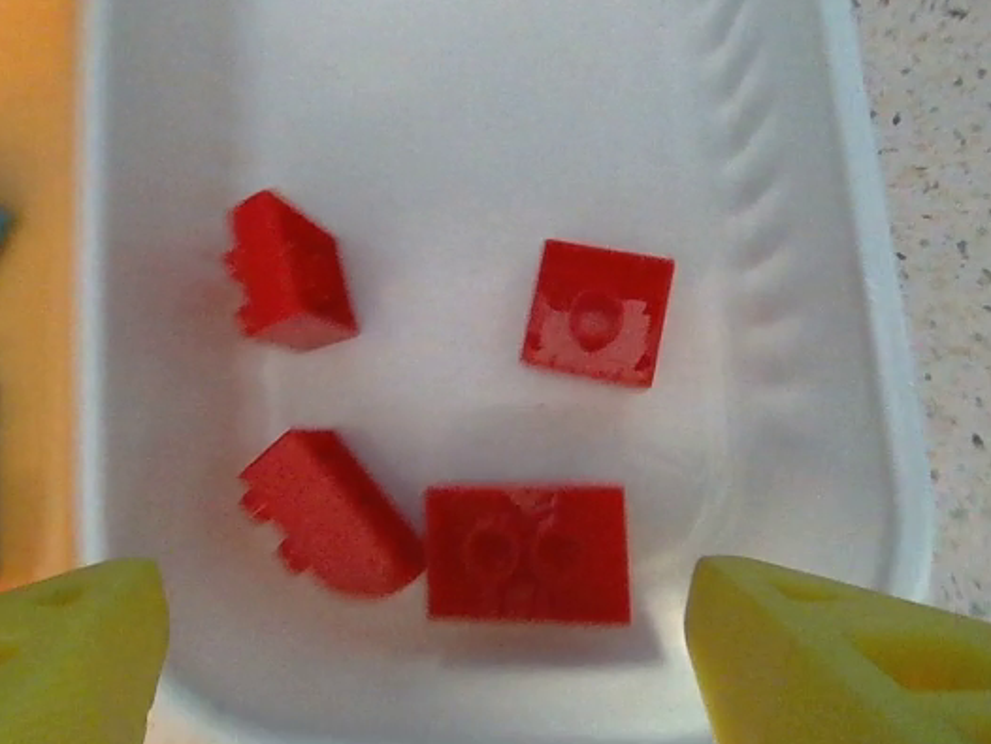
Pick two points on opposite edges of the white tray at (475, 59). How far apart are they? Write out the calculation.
Real size ~ 16.3 cm
Opposite edges: (83, 311), (899, 311)
Size in the image = 899 - 83 = 816 px
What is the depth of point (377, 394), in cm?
21.3
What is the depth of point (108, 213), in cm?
17.0
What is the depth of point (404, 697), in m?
0.160
